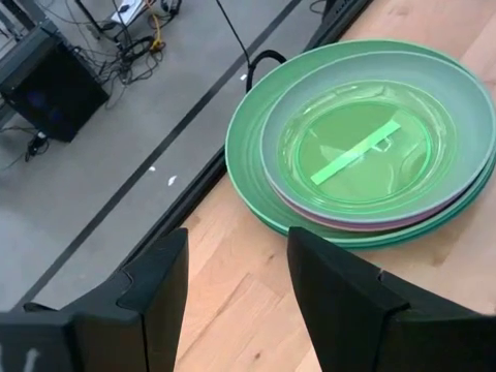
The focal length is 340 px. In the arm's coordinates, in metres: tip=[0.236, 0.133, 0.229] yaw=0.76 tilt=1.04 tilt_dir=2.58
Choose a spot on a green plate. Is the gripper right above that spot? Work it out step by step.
Green plate: pixel (378, 145)
Where the gripper would land: (322, 365)
Gap right in the image ≈ 0.095 m
Gap up in the image ≈ 0.178 m
Image right, in the arm's axes = (cos(yaw), sin(yaw)) = (cos(0.76), sin(0.76)) = (0.725, 0.689)
Image up, in the arm's axes = (-sin(yaw), cos(yaw)) = (-0.689, 0.725)
Move = gap right · image right + gap up · image up = 0.095 · (0.725, 0.689) + 0.178 · (-0.689, 0.725) = (-0.054, 0.195) m
Goal = tip + move = (0.236, 0.133) + (-0.054, 0.195) = (0.182, 0.328) m
Distance to move = √((-0.054)² + 0.195²) = 0.202 m
Lined up (within 0.02 m)? 0.202 ≥ 0.02, so no
